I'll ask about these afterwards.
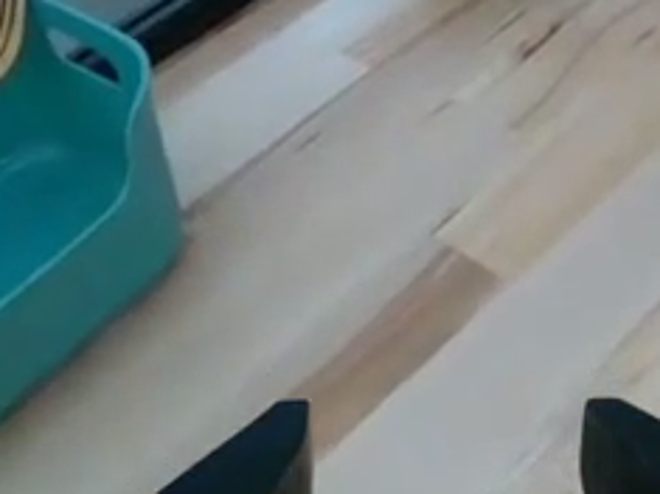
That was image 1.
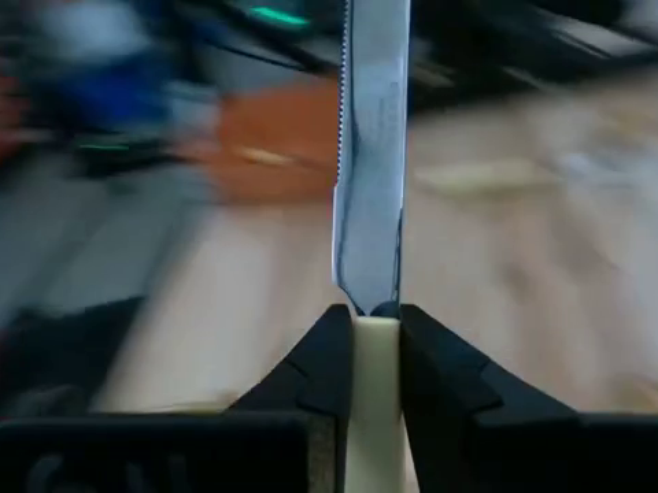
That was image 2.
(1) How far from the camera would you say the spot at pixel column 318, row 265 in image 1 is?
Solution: 0.341m
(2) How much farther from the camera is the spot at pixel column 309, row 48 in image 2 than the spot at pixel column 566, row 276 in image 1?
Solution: 0.236m
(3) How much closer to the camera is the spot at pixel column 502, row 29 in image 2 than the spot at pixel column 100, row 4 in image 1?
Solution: 1.618m
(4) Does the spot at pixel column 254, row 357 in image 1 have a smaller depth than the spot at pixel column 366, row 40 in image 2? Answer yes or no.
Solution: no
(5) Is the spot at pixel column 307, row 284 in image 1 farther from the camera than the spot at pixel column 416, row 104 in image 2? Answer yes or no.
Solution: no
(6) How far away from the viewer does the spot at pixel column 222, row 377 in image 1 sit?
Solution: 0.316m
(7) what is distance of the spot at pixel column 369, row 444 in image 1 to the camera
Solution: 0.285m
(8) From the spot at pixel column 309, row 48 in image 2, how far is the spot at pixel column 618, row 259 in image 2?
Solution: 0.414m
